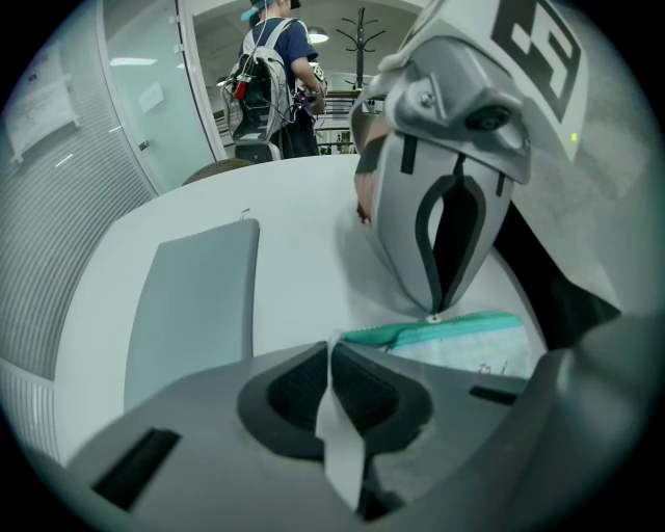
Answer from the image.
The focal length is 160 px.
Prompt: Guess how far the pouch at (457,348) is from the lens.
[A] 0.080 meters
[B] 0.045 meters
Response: [A]

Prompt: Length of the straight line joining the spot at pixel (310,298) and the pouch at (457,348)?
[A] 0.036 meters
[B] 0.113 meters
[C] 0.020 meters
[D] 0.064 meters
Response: [B]

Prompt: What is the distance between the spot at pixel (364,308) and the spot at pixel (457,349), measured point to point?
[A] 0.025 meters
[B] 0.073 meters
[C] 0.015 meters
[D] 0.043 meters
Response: [B]

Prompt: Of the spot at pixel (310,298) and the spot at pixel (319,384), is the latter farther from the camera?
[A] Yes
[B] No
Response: [B]

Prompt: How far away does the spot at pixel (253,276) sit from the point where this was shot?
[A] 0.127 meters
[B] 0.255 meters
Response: [A]

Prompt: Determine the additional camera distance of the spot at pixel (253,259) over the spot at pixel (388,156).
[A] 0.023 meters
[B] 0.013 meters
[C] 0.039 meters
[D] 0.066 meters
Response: [D]

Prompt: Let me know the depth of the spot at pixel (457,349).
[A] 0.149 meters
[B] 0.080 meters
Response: [B]

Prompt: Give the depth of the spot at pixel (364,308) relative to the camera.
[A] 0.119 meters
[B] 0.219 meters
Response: [A]

